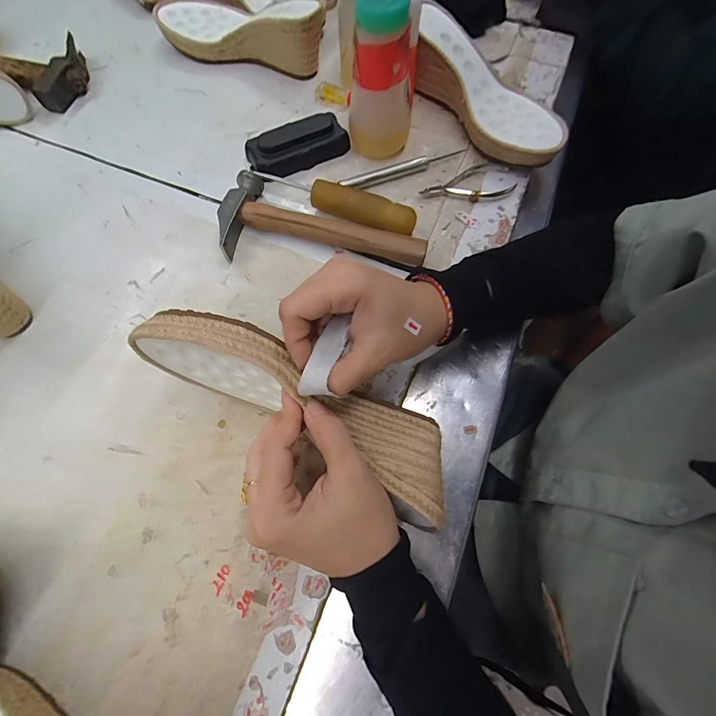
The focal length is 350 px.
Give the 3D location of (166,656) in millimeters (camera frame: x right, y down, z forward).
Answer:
(-120, 187, 216)

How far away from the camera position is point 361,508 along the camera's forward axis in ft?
0.621

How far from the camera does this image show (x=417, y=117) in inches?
16.23

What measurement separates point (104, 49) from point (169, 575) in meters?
0.633

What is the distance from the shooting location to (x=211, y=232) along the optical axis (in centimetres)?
34.7

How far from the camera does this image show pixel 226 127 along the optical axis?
406 millimetres

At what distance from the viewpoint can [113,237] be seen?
343 millimetres

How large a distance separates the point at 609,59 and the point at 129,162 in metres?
0.636

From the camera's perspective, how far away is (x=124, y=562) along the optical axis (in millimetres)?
234

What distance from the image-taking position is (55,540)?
0.240 metres

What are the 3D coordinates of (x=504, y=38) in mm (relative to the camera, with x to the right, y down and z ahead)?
(196, -427, 461)

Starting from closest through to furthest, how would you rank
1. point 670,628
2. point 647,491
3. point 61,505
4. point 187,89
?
point 670,628 → point 647,491 → point 61,505 → point 187,89

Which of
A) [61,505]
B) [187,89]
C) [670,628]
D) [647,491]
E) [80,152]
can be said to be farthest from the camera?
[187,89]

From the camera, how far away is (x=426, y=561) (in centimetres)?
25.4

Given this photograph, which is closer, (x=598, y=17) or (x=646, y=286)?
(x=646, y=286)

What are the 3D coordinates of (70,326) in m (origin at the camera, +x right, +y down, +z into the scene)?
(-0.252, -0.028, 0.303)

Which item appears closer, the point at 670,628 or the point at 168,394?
the point at 670,628

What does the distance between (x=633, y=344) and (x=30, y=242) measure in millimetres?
538

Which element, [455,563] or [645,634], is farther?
[455,563]

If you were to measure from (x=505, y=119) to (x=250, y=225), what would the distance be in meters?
0.297

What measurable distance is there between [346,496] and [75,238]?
36.9 centimetres

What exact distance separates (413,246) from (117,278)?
0.277 meters

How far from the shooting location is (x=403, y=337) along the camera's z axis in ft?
0.697
